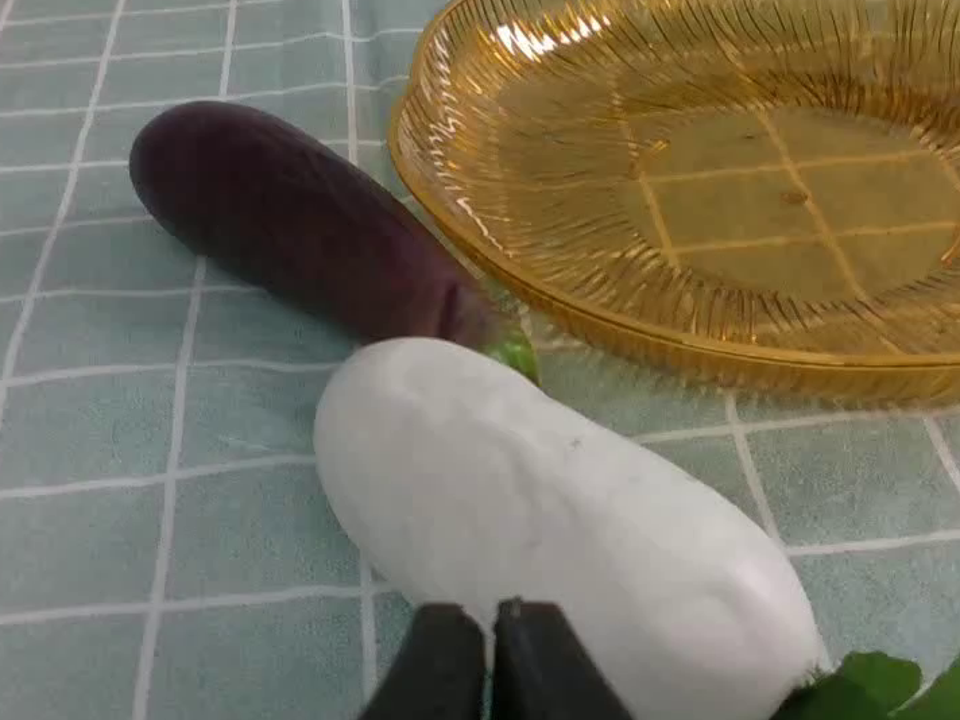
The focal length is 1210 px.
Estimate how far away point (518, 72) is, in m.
0.41
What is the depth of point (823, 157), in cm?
40.0
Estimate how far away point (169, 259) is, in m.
0.37
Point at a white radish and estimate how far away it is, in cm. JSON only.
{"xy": [565, 540], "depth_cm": 21.5}
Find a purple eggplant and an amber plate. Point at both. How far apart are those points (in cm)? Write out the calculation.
Purple eggplant: pixel (306, 223), depth ~ 31.8 cm
Amber plate: pixel (839, 147), depth ~ 40.3 cm
Gap across the image ~ 16.9 cm
Depth gap = 40.3 - 31.8 = 8.5 cm
Total distance = sqrt(gap across the image**2 + depth gap**2) = sqrt(16.9**2 + 8.5**2) = 18.9 cm
